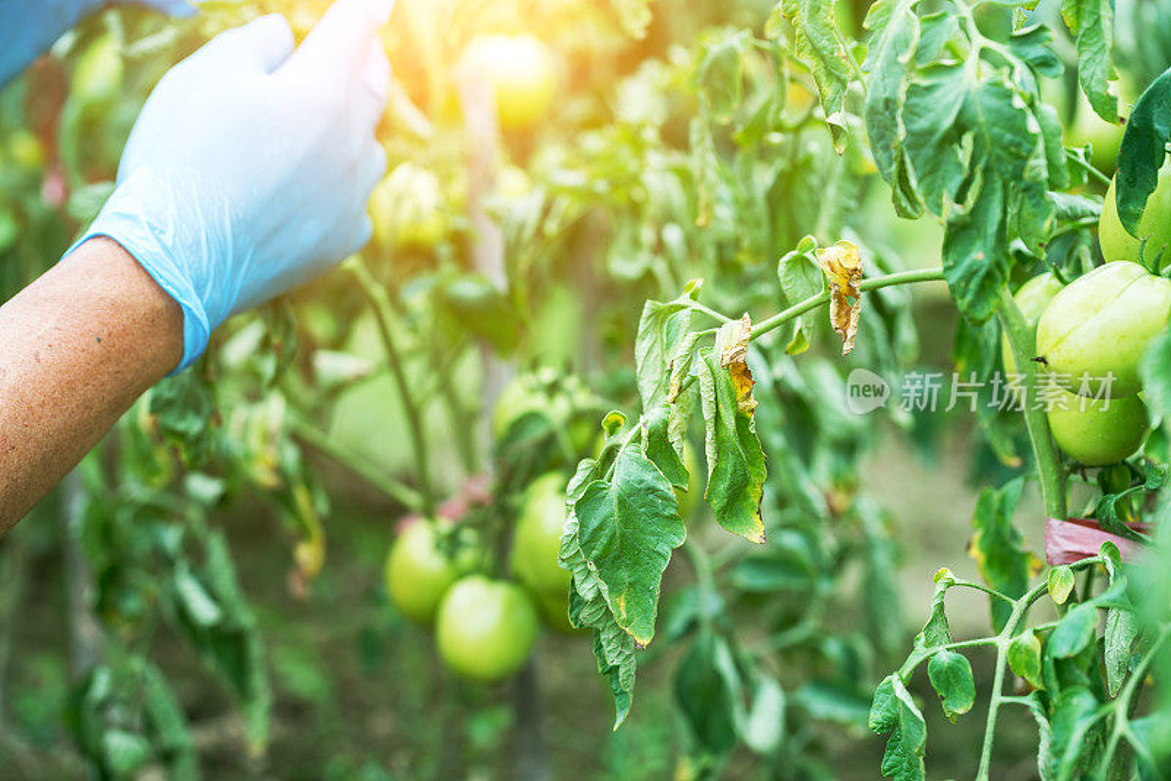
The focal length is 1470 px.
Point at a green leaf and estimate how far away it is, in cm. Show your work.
Position in the image: (630, 537)
Edges: (627, 446), (640, 645)
Apparent size = √((640 - 627)² + (645 - 446)²) = 199 px
Real size ≈ 7.6 cm
Depth = focal length × real size / apparent size = 1470 × 7.6 / 199 = 56.1 cm
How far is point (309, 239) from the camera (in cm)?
78.3
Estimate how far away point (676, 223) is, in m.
0.875
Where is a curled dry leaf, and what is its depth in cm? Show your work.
Position in the image: (843, 288)
Edges: (840, 242), (848, 354)
Apparent size = √((848 - 840)² + (354 - 242)²) = 112 px
Real size ≈ 4.5 cm
Depth = focal length × real size / apparent size = 1470 × 4.5 / 112 = 59.1 cm
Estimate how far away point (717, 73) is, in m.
0.738
